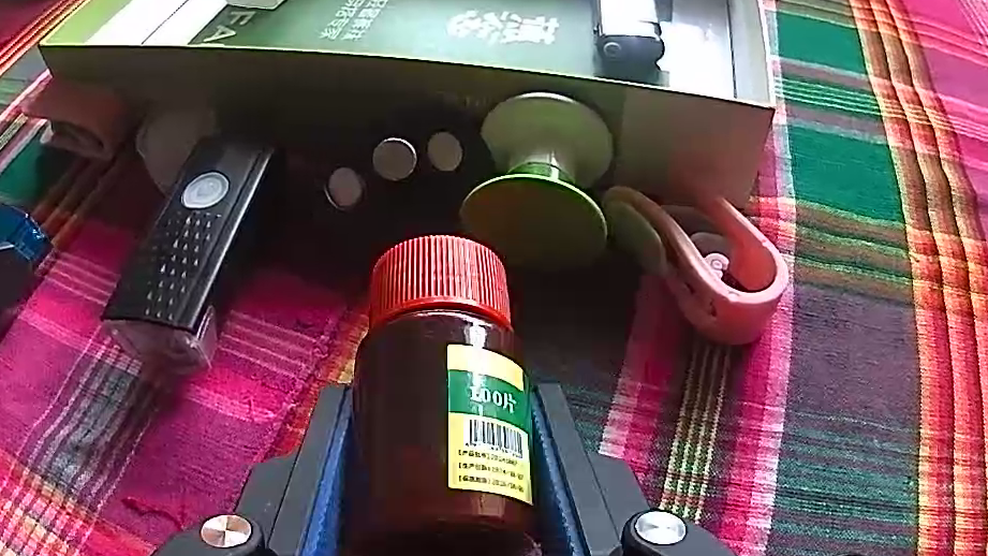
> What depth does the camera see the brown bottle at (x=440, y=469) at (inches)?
3.7
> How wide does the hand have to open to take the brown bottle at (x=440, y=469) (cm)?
2.9
